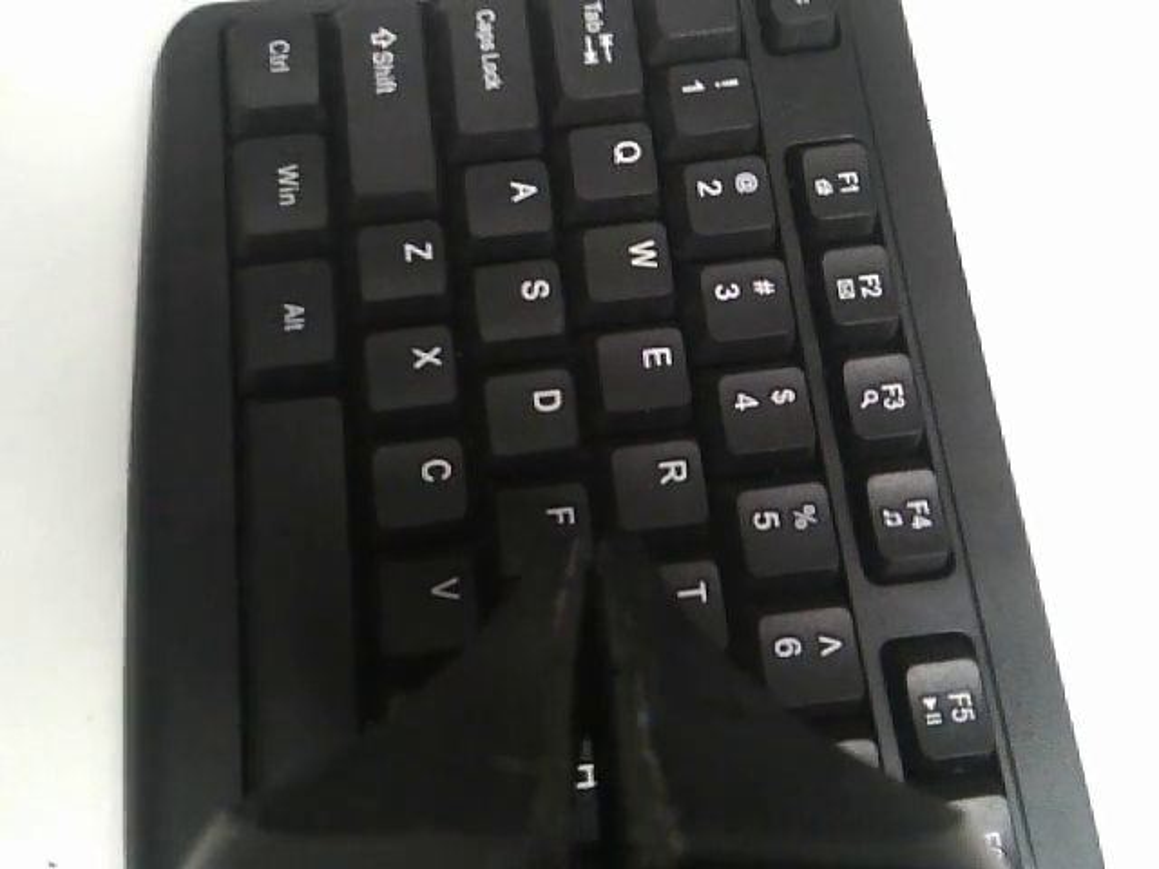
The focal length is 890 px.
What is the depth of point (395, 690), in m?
0.135
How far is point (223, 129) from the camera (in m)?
0.160
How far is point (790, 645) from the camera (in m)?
0.135
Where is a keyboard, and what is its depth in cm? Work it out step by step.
Pixel: (509, 272)
Endpoints: (134, 434), (998, 434)
Size in the image = 998 − 134 = 864 px
Physical size ≈ 14.2 cm
Depth = focal length × physical size ÷ size in the image = 890 × 14.2 ÷ 864 = 14.6 cm
